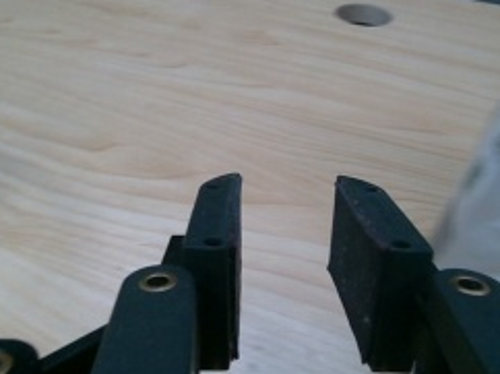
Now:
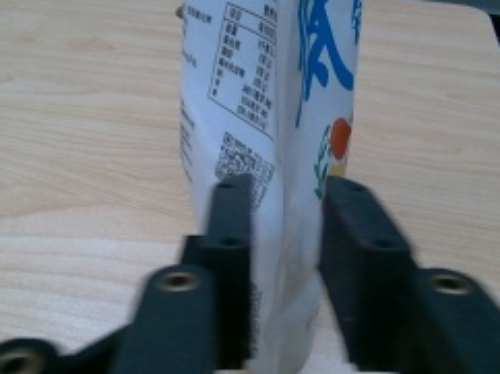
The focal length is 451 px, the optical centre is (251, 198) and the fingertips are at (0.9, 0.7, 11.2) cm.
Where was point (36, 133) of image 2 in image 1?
[219, 122]
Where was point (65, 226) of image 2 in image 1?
[264, 222]
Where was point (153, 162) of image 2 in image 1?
[339, 166]
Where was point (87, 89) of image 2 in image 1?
[260, 84]
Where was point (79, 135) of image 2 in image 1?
[261, 129]
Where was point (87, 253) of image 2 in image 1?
[292, 253]
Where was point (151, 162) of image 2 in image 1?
[337, 166]
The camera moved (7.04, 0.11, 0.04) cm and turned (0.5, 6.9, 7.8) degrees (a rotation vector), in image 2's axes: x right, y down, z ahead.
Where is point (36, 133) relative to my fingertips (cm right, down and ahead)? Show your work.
In image 1: (219, 122)
Lens distortion: small
With the camera's turn undone = (219, 122) rotated by (-0.5, -6.9, -7.8) degrees = (154, 134)
Parallax in x = 154 - 36 = 118 px
Pixels from centre = 154 - 251 = -97 px
Depth = (focal length × move right - pixels from centre × move ahead) / parallax = (451 × 7.04 - (-97) × 0.04) / 118 = (3175.04 - (-3.88)) / 118 = 3178.92 / 118 = 26.9 cm
Right of the camera = (x - centre x) × depth / focal length = (36 - 251) × 26.9 / 451 = -12.8 cm
Down from the camera = (y - centre y) × depth / focal length = (133 - 198) × 26.9 / 451 = -3.9 cm
From the fingertips = (right, down, depth) - fingertips = (-12.8, -3.9, 26.9) - (0.9, 0.7, 11.2) = (-13.7, -4.6, 15.7) cm
Is that point where the fingertips would close? no
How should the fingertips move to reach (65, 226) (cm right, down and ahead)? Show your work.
In image 1: (264, 222)
Lens distortion: small
With the camera's turn undone = (264, 222) rotated by (-0.5, -6.9, -7.8) degrees = (213, 228)
Parallax in x = 213 - 65 = 148 px
Pixels from centre = 213 - 251 = -38 px
Depth = (focal length × move right - pixels from centre × move ahead) / parallax = (451 × 7.04 - (-38) × 0.04) / 148 = (3175.04 - (-1.52)) / 148 = 3176.56 / 148 = 21.5 cm
Right of the camera = (x - centre x) × depth / focal length = (65 - 251) × 21.5 / 451 = -8.9 cm
Down from the camera = (y - centre y) × depth / focal length = (226 - 198) × 21.5 / 451 = 1.3 cm
From the fingertips = (right, down, depth) - fingertips = (-8.9, 1.3, 21.5) - (0.9, 0.7, 11.2) = (-9.8, 0.6, 10.3) cm
Is that point where the fingertips would close? no
